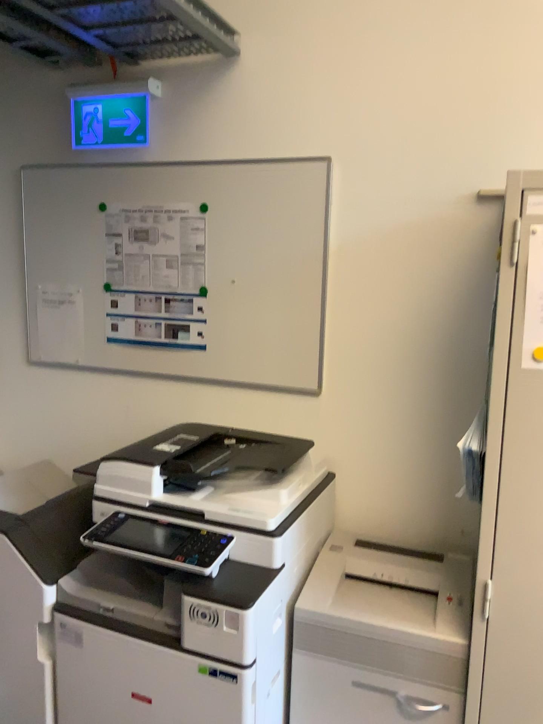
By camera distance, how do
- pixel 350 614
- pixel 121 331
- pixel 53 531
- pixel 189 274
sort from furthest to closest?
pixel 121 331, pixel 189 274, pixel 53 531, pixel 350 614

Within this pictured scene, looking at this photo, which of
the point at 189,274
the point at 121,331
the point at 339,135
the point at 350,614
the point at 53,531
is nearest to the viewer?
the point at 350,614

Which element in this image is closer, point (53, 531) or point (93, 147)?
point (53, 531)

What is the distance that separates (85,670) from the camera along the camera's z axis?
5.25 ft

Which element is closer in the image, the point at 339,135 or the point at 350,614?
the point at 350,614

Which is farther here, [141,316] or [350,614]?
[141,316]

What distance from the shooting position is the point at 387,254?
185 centimetres

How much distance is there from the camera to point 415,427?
1.89 metres

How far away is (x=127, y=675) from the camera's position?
1536 millimetres

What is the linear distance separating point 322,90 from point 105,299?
41.2 inches

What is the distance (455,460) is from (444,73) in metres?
1.14

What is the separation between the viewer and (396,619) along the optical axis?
4.91ft

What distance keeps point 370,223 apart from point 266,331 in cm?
49

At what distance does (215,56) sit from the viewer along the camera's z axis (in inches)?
76.5

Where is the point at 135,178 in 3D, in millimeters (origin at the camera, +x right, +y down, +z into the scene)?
(-470, -614, 2098)

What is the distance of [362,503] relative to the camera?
6.50 ft

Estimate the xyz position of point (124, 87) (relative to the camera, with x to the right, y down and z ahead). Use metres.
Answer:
(-0.51, -0.93, 2.10)

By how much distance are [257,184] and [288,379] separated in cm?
64

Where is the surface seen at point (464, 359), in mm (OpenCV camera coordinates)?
(581, 15, 1806)

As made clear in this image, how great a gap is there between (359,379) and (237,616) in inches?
32.9

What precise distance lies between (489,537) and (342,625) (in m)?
0.45

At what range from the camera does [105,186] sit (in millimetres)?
2146

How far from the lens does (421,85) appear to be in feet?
5.71
